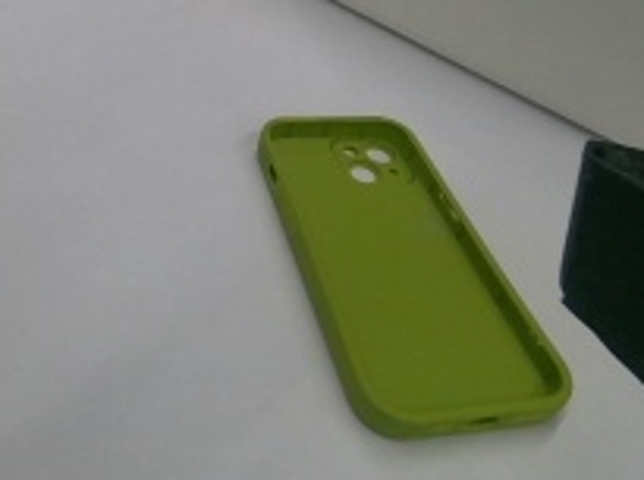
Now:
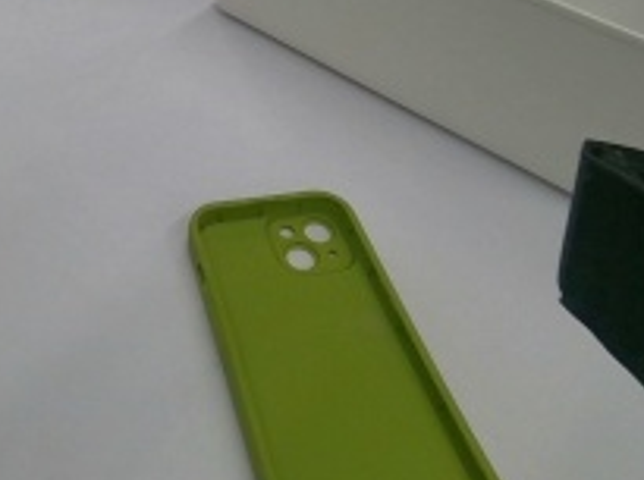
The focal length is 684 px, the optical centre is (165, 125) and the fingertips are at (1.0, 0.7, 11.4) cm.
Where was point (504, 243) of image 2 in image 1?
[549, 180]
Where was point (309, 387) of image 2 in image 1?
[375, 273]
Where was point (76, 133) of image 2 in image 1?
[146, 60]
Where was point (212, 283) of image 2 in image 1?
[282, 184]
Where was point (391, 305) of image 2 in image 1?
[450, 214]
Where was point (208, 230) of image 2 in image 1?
[278, 141]
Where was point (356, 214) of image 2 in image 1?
[416, 138]
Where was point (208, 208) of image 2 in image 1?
[280, 121]
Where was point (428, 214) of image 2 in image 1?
[482, 150]
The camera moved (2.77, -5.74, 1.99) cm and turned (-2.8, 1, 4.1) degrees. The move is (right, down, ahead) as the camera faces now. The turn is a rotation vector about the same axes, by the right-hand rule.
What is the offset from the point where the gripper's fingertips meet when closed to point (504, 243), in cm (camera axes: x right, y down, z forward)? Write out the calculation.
Same point in image 1: (549, 180)
Lens distortion: small
With the camera's turn undone = (549, 180) rotated by (2.8, -1, -4.1) degrees = (535, 119)
Shift in y = 119 - 243 = -124 px
Pixels from centre = 119 - 125 = -6 px
Depth = (focal length * move down - pixels from centre * move ahead) / shift = (684 * (-5.74) - (-6) * 1.99) / (-124) = (-3926.16 - (-11.94)) / (-124) = -3914.22 / (-124) = 31.6 cm
Right of the camera = (x - centre x) * depth / focal length = (504 - 165) * 31.6 / 684 = 15.7 cm
Down from the camera = (y - centre y) * depth / focal length = (243 - 125) * 31.6 / 684 = 5.5 cm
From the fingertips = (right, down, depth) - fingertips = (15.7, 5.5, 31.6) - (1.0, 0.7, 11.4) = (14.7, 4.8, 20.2) cm
If I closed now, would that point be between the fingertips? no
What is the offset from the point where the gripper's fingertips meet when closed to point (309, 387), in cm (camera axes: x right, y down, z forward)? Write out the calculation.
Same point in image 1: (375, 273)
Lens distortion: small
With the camera's turn undone = (375, 273) rotated by (2.8, -1, -4.1) degrees = (369, 223)
Shift in y = 223 - 387 = -164 px
Pixels from centre = 223 - 125 = 98 px
Depth = (focal length * move down - pixels from centre * move ahead) / shift = (684 * (-5.74) - 98 * 1.99) / (-164) = (-3926.16 - 195.02) / (-164) = -4121.18 / (-164) = 25.1 cm
Right of the camera = (x - centre x) * depth / focal length = (309 - 165) * 25.1 / 684 = 5.3 cm
Down from the camera = (y - centre y) * depth / focal length = (387 - 125) * 25.1 / 684 = 9.6 cm
From the fingertips = (right, down, depth) - fingertips = (5.3, 9.6, 25.1) - (1.0, 0.7, 11.4) = (4.3, 8.9, 13.7) cm
If I closed now, would that point be between the fingertips? no
